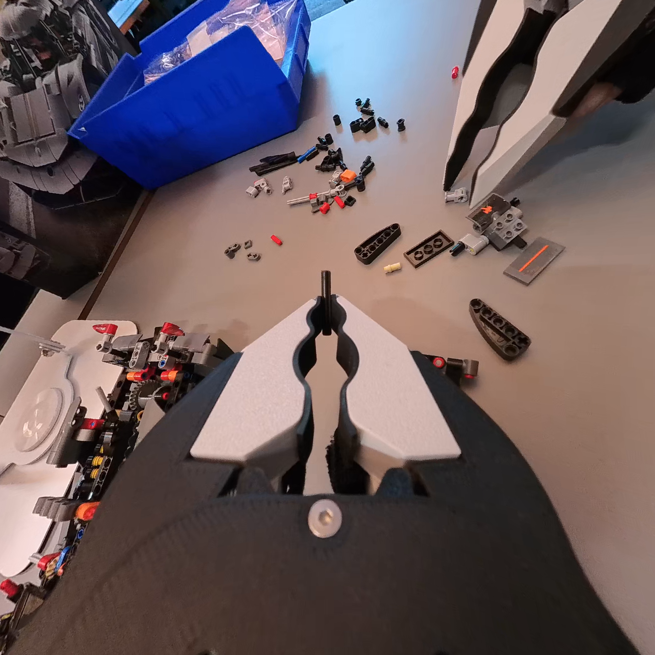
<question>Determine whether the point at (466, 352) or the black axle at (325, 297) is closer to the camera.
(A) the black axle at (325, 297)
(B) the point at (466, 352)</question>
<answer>A</answer>
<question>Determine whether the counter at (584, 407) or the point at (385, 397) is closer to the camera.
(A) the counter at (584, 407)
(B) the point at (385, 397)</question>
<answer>B</answer>
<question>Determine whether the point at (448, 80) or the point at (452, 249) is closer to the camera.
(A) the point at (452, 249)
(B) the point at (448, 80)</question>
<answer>A</answer>
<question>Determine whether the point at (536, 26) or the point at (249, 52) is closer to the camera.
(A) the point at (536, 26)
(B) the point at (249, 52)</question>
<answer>A</answer>
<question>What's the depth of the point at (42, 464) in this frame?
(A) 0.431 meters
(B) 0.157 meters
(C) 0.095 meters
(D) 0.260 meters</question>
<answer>D</answer>
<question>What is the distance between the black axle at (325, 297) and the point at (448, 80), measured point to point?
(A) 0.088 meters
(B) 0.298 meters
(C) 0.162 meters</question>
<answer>B</answer>
